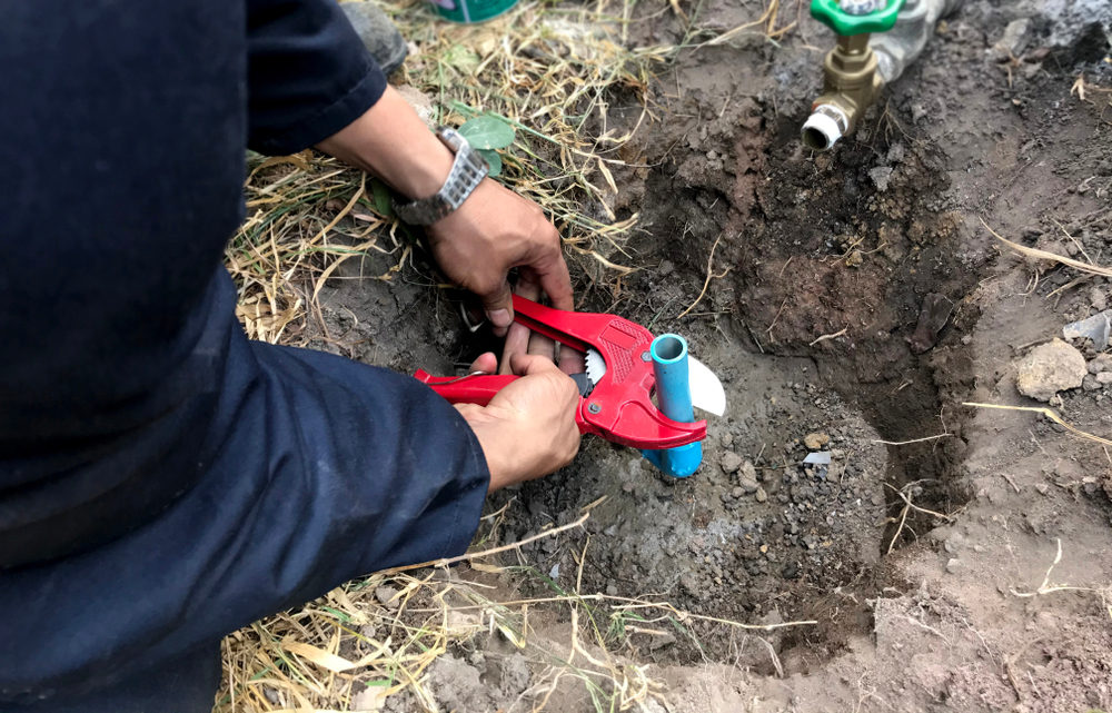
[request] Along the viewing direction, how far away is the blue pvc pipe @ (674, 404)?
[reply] About 21.4in.
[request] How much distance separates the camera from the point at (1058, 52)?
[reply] About 25.3in.
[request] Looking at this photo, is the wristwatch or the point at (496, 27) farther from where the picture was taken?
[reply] The point at (496, 27).
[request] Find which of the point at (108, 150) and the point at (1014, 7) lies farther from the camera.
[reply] The point at (1014, 7).
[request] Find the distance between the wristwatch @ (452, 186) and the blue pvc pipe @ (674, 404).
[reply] About 8.2in.
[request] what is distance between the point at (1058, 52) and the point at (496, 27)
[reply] About 17.6in.
